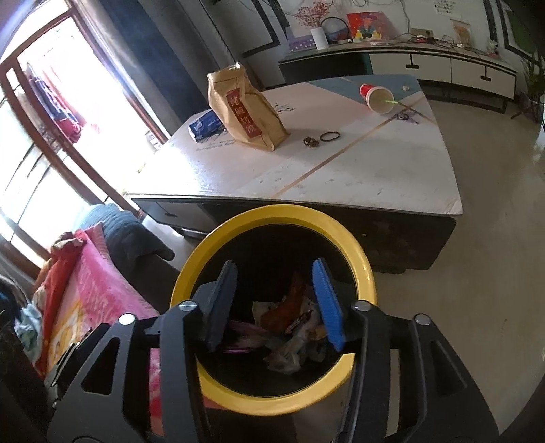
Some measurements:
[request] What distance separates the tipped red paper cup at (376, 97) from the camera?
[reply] approx. 436 millimeters
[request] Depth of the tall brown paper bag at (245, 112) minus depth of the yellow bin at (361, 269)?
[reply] approx. 268 millimeters
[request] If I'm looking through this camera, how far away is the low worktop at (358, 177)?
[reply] approx. 377 millimeters
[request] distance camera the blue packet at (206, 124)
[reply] approx. 805 millimeters
